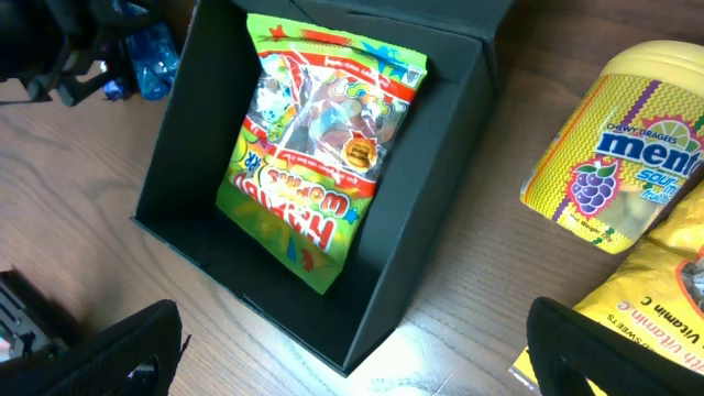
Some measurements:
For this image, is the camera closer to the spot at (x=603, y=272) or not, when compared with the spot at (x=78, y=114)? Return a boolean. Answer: True
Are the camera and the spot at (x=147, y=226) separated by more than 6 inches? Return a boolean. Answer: True
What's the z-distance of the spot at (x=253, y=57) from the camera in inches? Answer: Looks like 11.7 inches.
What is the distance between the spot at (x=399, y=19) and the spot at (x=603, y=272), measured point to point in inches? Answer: I'd say 7.1 inches.
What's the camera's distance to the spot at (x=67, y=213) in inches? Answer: Maybe 17.7 inches.
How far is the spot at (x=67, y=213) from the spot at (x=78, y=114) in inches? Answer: Approximately 5.0 inches.
